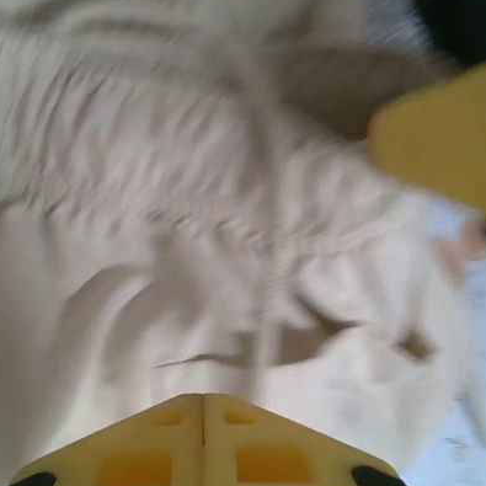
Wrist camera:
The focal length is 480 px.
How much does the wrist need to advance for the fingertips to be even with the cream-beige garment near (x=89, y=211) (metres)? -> 0.080 m.
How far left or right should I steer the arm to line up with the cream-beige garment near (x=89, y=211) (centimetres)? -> 3.7 cm left.
